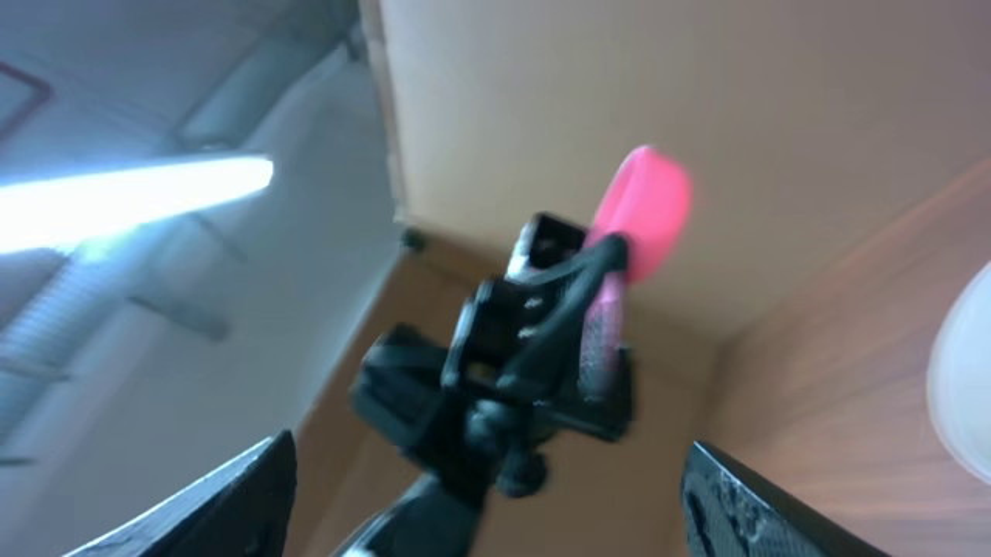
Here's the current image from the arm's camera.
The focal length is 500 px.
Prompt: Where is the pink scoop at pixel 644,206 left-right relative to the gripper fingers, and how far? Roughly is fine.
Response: Right: 7 centimeters.

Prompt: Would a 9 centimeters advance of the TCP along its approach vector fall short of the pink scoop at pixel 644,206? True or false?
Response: True.

